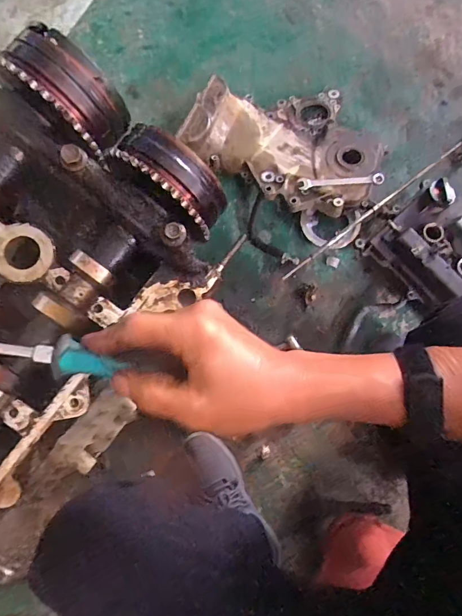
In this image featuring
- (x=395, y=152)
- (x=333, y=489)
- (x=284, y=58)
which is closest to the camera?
(x=333, y=489)

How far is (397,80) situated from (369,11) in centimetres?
19.7

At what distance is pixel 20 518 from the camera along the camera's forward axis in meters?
0.504

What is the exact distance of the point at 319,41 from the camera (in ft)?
3.025

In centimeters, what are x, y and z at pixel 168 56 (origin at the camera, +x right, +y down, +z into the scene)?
(-15.4, -62.8, 101.5)

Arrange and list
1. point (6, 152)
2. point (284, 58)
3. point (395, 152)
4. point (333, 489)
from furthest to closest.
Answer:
point (284, 58)
point (395, 152)
point (333, 489)
point (6, 152)

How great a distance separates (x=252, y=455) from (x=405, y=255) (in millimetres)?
458

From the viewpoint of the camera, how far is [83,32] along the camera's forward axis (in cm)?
102.8

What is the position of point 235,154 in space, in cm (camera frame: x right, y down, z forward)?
(1.0, -30.7, 80.6)

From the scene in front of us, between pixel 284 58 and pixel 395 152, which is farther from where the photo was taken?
pixel 284 58

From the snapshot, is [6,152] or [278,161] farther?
[278,161]

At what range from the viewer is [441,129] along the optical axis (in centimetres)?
80.2

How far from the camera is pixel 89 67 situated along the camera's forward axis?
0.868 ft

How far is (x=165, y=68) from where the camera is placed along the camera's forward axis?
1.012 metres

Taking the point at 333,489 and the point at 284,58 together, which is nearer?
the point at 333,489

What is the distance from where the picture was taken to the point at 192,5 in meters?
1.074

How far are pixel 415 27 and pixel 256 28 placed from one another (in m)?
0.368

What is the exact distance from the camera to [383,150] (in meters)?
0.800

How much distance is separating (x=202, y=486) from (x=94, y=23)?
112.0 centimetres

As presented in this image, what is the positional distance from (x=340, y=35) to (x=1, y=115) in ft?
2.945

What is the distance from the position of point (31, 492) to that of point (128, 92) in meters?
0.904

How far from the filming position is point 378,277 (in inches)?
30.82

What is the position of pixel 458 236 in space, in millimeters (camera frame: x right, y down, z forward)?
(421, -132, 726)
